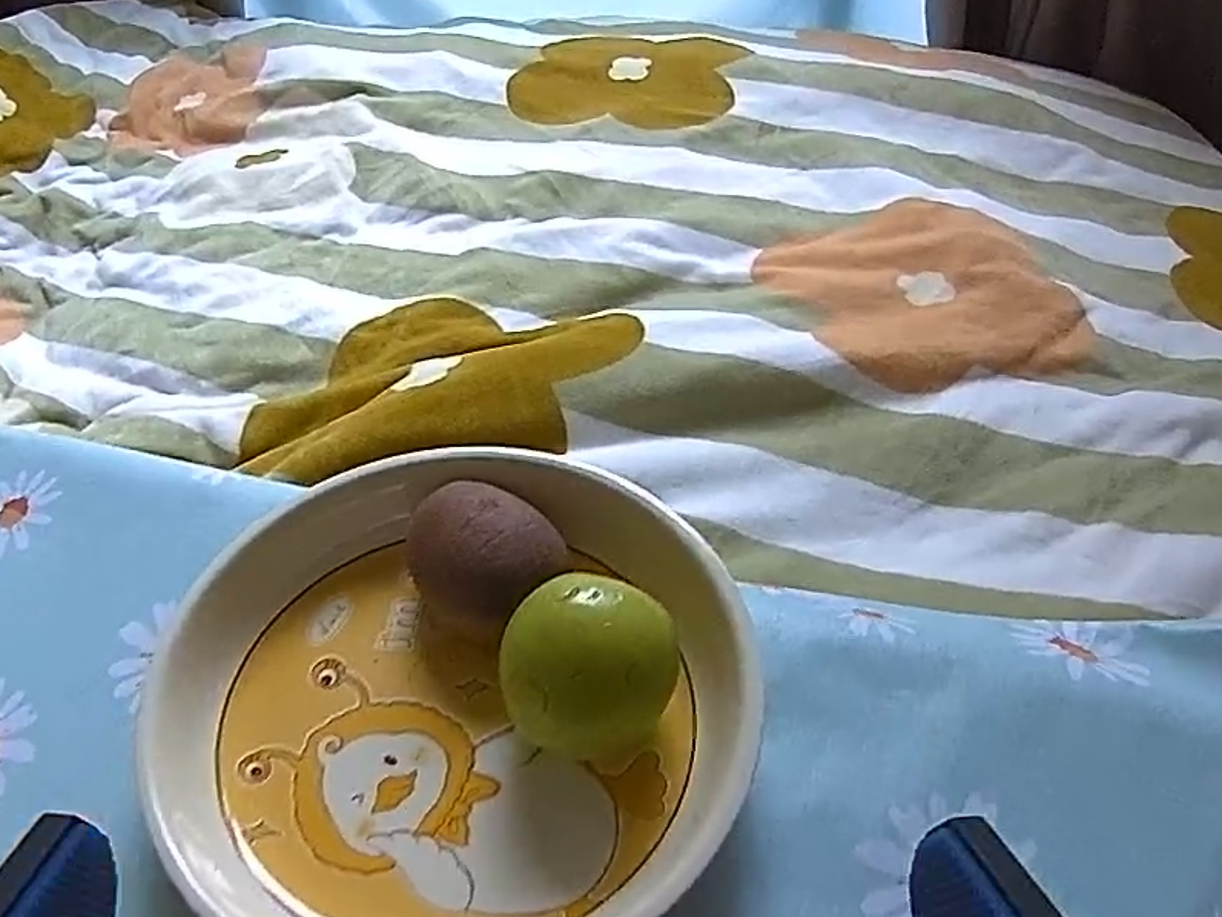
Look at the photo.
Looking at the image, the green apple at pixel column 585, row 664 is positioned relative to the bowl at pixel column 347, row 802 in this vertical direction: up.
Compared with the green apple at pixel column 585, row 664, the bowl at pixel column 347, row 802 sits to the left in the photo.
